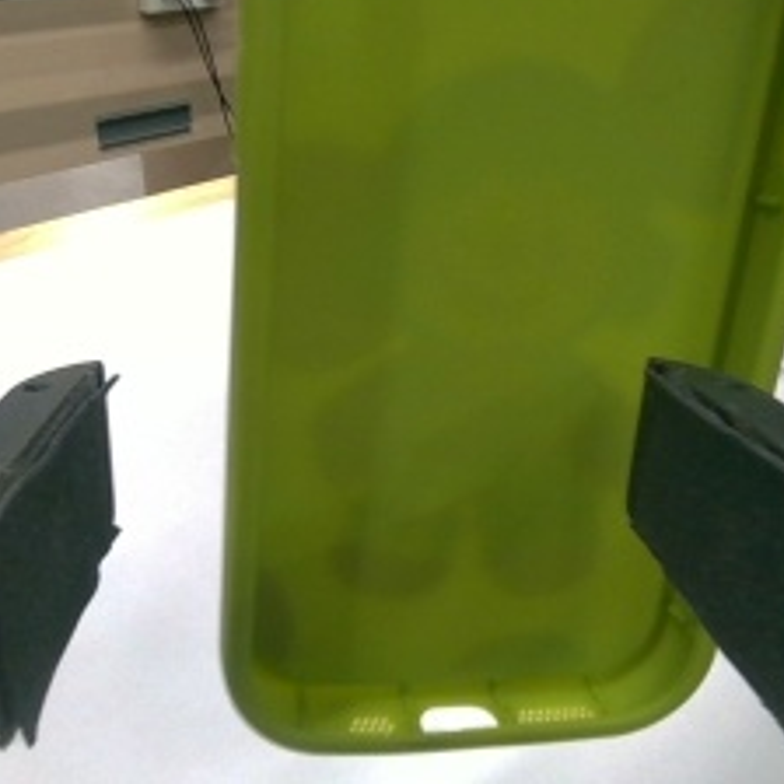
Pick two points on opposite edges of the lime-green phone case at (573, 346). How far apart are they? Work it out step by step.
True span ≈ 7.6 cm
Opposite edges: (235, 337), (778, 353)
Span in pixels = sqrt((778 - 235)^2 + (353 - 337)^2) = 543 px
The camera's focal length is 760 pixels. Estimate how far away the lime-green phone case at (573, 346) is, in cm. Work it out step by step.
Distance from the camera = focal length * true span / span in pixels = 760 * 7.6 / 543 = 10.6 cm
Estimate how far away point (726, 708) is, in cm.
18.9
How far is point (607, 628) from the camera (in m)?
0.137
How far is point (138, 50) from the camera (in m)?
1.480
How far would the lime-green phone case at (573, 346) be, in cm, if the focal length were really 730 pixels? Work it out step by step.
Distance from the camera = focal length * true span / span in pixels = 730 * 7.6 / 543 = 10.2 cm
